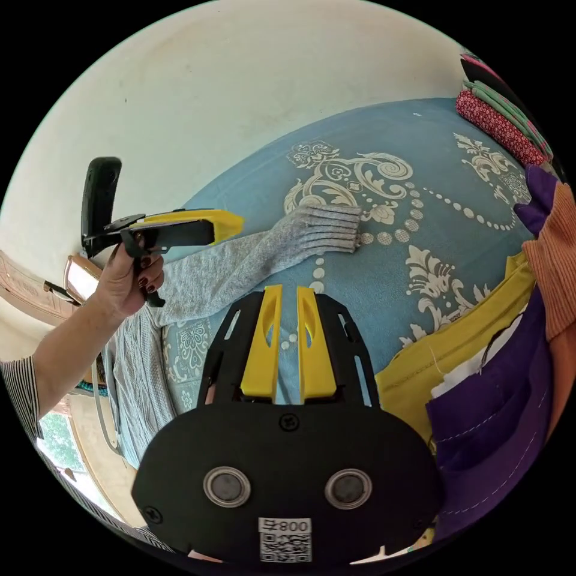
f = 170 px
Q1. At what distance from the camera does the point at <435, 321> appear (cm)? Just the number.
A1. 13.6

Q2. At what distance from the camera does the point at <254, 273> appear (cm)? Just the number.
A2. 22.1

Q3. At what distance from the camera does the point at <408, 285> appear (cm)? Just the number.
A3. 15.9

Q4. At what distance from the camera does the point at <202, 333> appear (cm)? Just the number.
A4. 26.8

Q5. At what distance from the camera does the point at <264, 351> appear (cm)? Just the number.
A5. 7.4

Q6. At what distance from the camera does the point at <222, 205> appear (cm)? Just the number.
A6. 34.0

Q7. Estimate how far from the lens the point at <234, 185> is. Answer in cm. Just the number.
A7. 34.8

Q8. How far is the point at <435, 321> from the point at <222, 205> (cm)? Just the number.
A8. 43.5

